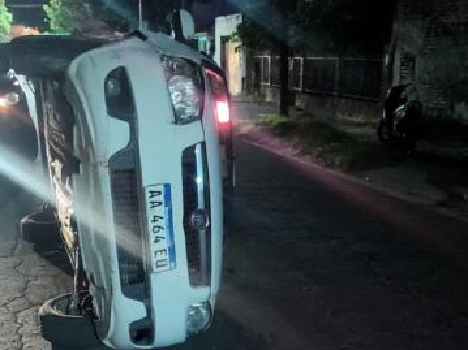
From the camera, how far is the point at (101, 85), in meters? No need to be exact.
Approximately 3.72 m.
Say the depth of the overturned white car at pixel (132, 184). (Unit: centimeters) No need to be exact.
Approximately 380 cm.
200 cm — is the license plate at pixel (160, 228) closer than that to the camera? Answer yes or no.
No.
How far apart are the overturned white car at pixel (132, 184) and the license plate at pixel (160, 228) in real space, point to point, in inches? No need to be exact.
Approximately 10 in.
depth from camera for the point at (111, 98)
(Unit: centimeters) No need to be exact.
Approximately 377 cm.
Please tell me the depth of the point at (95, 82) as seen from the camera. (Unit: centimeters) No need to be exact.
Approximately 372 cm.
